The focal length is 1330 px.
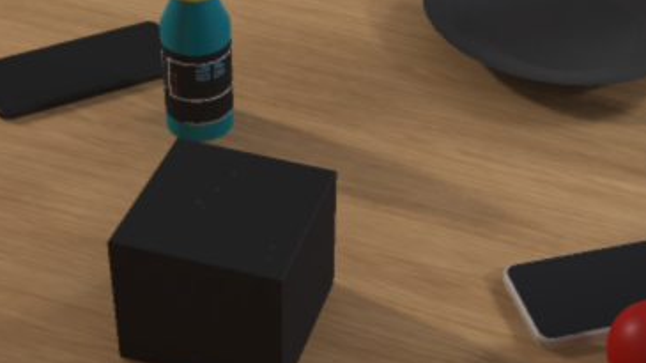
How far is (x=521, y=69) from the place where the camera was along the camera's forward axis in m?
1.006

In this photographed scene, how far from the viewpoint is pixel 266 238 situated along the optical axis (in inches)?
29.10

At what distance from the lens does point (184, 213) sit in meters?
0.754

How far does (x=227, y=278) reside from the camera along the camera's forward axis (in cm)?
72.5

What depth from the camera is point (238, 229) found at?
2.442 ft

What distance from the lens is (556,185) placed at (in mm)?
922
